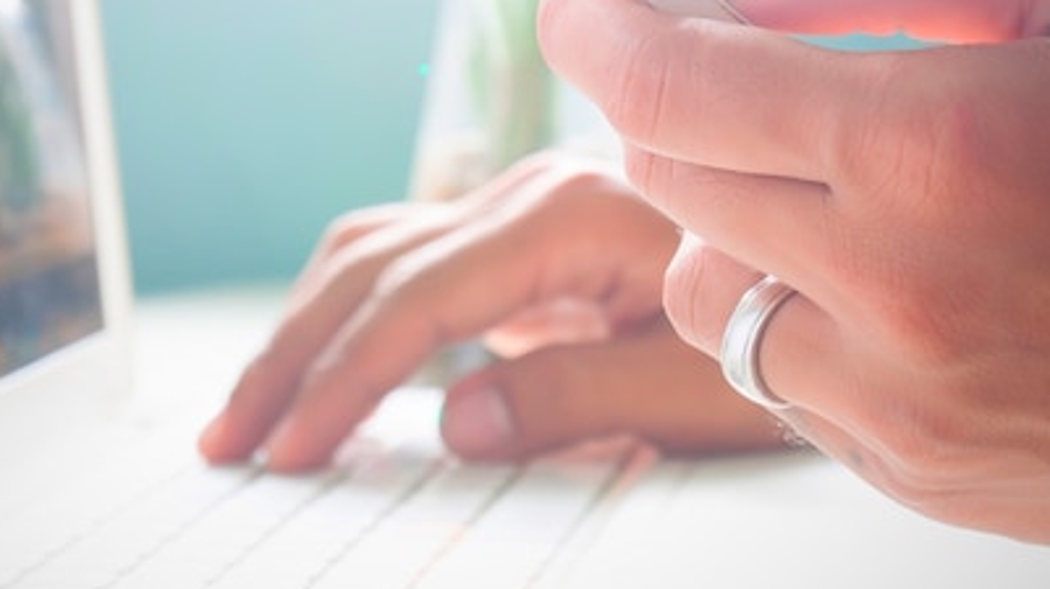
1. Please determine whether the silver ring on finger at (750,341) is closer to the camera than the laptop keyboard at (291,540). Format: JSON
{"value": true}
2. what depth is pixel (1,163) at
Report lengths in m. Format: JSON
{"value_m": 0.684}
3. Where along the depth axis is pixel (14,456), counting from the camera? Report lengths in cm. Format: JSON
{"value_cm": 67.0}
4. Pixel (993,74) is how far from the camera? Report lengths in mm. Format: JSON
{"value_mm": 446}
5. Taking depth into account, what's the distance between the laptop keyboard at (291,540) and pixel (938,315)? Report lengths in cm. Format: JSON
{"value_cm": 16.7}
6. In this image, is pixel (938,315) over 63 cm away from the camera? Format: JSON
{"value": false}
